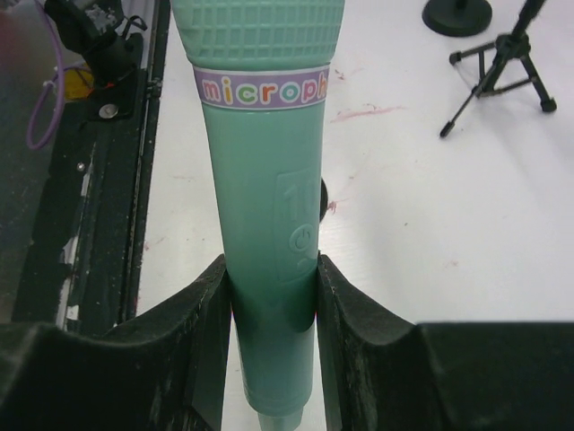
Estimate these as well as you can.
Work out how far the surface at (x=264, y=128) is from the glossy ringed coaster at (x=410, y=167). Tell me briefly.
There isn't a glossy ringed coaster in this view.

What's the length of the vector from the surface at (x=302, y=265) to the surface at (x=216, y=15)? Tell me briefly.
Measured in 3D, the distance from the surface at (x=302, y=265) to the surface at (x=216, y=15) is 7 centimetres.

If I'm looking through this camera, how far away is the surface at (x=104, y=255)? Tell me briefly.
Relative to the camera, the surface at (x=104, y=255) sits at a depth of 42 centimetres.

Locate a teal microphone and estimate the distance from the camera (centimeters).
(x=267, y=171), 10 centimetres

